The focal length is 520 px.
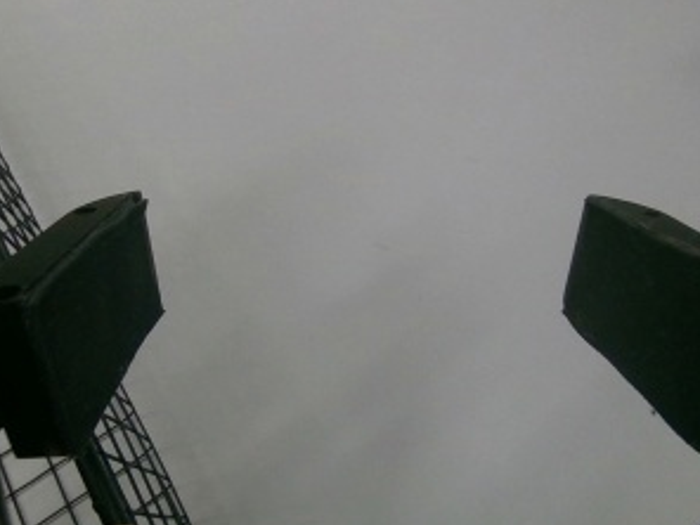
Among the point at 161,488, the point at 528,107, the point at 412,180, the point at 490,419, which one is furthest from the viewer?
the point at 528,107

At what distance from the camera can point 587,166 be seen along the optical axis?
22.7cm

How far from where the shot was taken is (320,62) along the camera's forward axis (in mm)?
246

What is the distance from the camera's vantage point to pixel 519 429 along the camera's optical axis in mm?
172

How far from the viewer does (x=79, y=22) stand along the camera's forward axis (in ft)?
0.81

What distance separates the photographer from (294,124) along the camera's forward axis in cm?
22.7

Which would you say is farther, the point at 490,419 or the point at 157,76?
the point at 157,76

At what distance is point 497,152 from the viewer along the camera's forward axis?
0.23 metres

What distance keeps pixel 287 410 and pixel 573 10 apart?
0.25 metres

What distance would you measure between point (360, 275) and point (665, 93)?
0.18 metres

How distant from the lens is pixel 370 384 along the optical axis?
17.5 cm

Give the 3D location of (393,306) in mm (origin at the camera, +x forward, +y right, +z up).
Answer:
(189, 16, -16)

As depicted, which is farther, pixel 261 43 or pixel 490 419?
pixel 261 43

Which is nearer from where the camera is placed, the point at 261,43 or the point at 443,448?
the point at 443,448

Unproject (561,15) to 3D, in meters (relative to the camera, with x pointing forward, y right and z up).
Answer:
(0.274, 0.111, 0.130)

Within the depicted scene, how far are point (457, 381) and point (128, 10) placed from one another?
9.32 inches

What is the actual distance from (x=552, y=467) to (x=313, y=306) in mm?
96

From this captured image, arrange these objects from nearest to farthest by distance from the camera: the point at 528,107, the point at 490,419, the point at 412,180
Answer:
the point at 490,419 < the point at 412,180 < the point at 528,107

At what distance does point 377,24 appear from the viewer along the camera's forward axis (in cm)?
26.1

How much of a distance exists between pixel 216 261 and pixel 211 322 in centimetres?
2.5

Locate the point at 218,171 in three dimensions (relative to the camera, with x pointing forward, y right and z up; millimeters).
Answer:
(212, -55, 38)

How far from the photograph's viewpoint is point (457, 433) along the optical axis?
0.555 feet

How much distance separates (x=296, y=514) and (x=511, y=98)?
20.0cm
